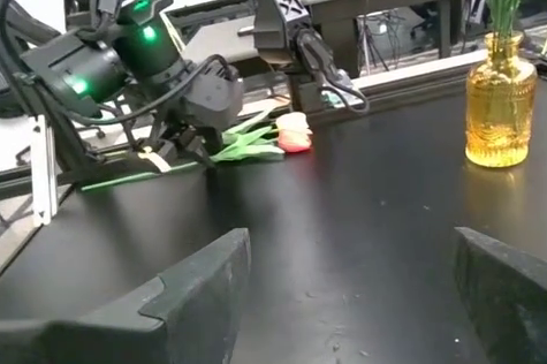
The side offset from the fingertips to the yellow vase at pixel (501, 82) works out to 15.8 centimetres right.
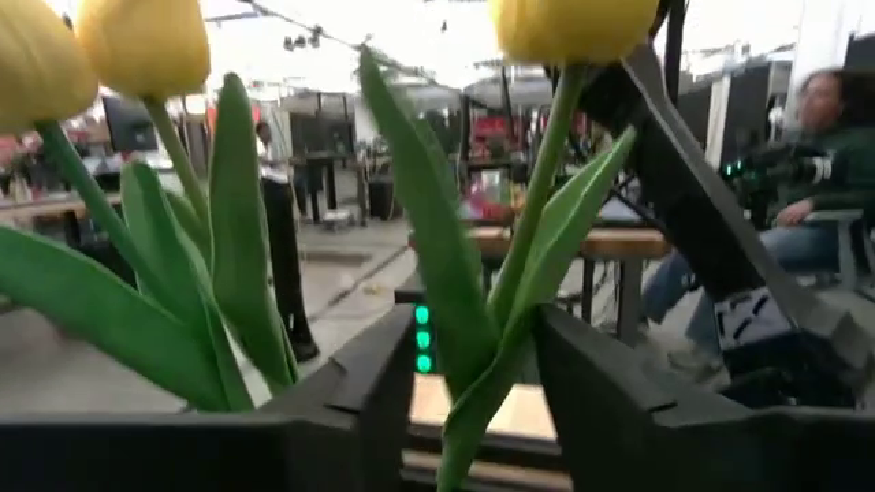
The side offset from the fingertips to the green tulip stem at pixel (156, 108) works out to 8.7 centimetres left.
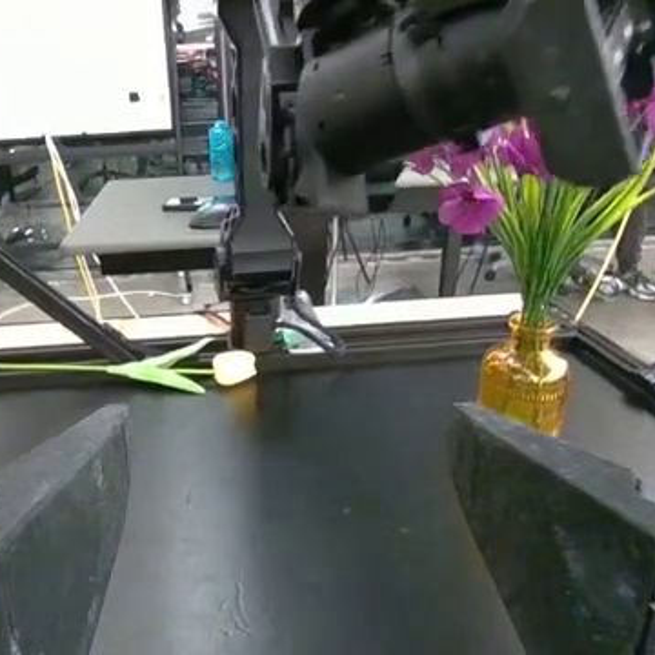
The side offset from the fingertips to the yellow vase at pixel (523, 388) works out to 19.1 centimetres right.
